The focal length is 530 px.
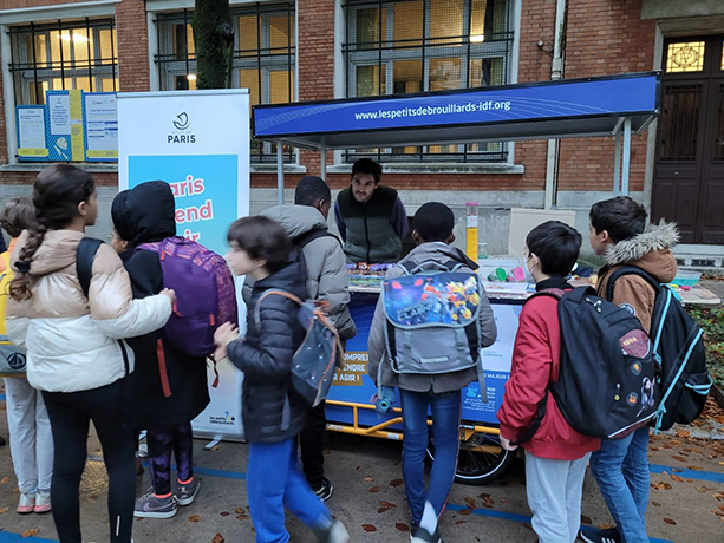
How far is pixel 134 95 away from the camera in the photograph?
162 inches

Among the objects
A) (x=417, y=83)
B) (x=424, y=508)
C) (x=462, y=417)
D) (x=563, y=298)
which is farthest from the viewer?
(x=417, y=83)

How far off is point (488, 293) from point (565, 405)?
1.15 m

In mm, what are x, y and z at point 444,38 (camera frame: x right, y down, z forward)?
(1576, -4450, 10172)

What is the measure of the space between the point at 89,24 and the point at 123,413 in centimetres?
1259

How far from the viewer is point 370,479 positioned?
360cm

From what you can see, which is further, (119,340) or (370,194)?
(370,194)

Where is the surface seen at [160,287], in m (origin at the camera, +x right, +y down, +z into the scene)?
(-1.03, 0.08, 2.71)

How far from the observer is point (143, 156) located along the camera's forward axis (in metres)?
4.12

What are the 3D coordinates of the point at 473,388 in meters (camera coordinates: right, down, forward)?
(0.71, 0.76, 3.44)

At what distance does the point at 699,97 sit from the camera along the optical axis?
360 inches

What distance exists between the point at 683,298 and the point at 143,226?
3298 millimetres

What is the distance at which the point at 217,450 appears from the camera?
160 inches

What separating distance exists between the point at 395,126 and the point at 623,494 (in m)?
2.71

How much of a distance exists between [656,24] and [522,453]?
327 inches

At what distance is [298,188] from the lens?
3449 mm

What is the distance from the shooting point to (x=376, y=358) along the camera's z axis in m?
2.82

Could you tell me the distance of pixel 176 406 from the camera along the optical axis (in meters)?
2.92

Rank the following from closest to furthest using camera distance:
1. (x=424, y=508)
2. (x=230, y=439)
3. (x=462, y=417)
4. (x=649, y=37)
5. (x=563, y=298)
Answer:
(x=563, y=298) < (x=424, y=508) < (x=462, y=417) < (x=230, y=439) < (x=649, y=37)

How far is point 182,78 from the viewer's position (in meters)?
11.7

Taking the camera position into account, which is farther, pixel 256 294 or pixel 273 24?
pixel 273 24

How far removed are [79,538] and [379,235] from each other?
309 centimetres

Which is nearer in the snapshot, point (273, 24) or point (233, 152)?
point (233, 152)
